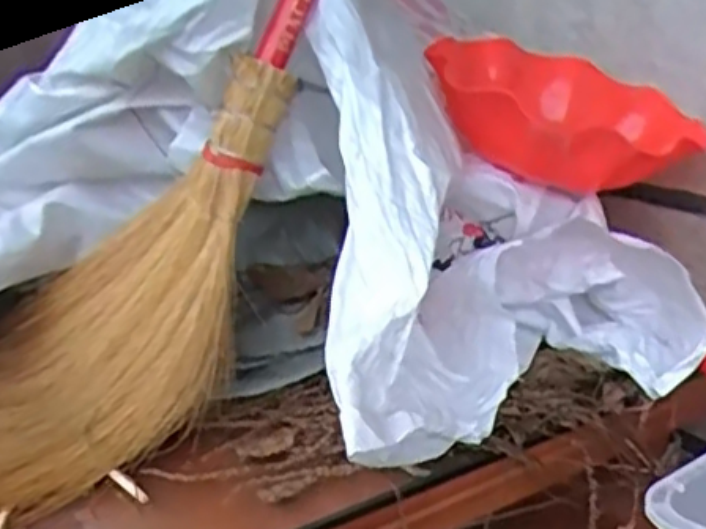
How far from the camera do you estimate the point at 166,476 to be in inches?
23.42

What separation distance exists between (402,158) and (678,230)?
1.132 ft

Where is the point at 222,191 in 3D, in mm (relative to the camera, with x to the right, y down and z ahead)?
(-95, -54, 664)

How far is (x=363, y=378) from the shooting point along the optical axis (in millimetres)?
510

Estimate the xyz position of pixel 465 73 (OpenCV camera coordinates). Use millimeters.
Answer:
(91, -154, 725)

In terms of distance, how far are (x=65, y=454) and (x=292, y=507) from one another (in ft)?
0.524

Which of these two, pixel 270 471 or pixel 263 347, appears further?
pixel 263 347

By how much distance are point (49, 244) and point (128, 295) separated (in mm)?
147

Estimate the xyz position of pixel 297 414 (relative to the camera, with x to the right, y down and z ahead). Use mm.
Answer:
(-41, 109, 655)

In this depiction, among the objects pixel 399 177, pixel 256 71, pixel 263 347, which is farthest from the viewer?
pixel 263 347

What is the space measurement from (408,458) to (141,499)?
17.2cm

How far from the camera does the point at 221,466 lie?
600 millimetres

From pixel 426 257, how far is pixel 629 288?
22.7 centimetres

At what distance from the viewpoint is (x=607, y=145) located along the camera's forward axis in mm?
638

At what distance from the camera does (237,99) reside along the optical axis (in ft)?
2.183

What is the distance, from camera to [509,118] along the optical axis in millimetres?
674

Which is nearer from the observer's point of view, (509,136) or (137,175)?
(509,136)

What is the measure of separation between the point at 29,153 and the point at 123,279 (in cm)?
15.4

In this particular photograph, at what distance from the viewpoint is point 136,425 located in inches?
23.96

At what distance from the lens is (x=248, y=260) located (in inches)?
31.41

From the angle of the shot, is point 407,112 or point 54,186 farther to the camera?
point 54,186

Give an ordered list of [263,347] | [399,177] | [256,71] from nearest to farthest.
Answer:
[399,177]
[256,71]
[263,347]

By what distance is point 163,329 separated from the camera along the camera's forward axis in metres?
0.648
